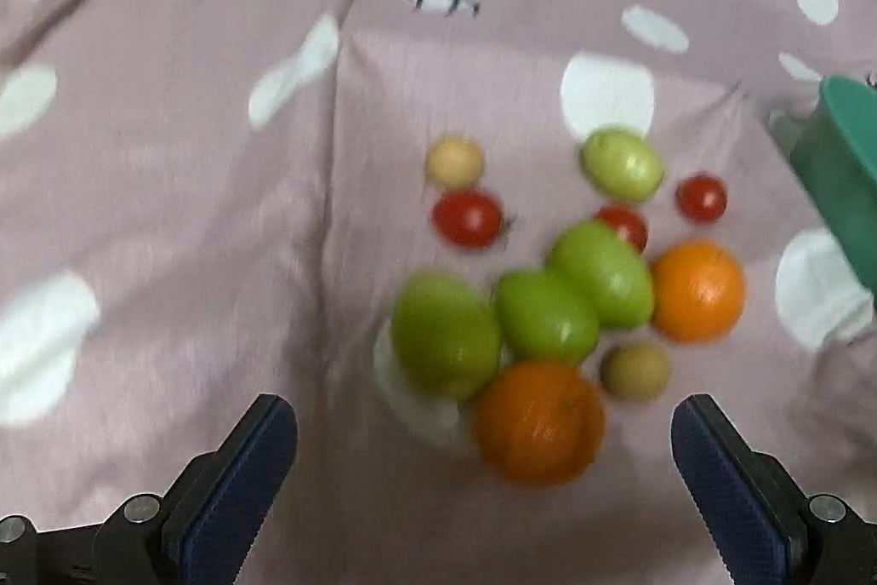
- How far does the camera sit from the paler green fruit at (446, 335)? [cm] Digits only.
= 16.8
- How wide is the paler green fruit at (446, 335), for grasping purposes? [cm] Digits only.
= 3.8
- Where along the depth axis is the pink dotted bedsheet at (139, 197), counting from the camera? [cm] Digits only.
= 20.1
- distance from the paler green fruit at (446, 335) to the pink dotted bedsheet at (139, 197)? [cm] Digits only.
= 15.8
